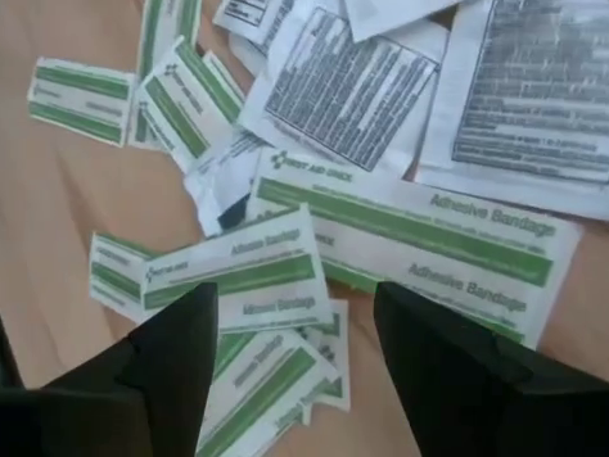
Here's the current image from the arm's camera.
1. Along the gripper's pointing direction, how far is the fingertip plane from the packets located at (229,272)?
0.039 m
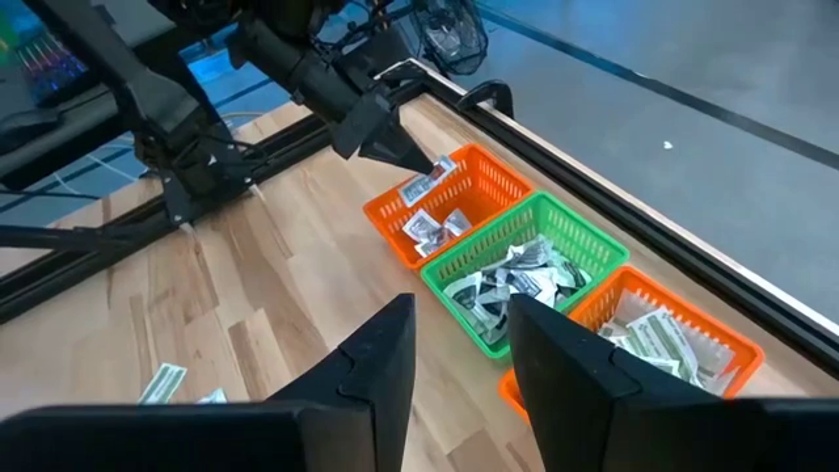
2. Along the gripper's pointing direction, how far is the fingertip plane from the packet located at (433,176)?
0.347 m
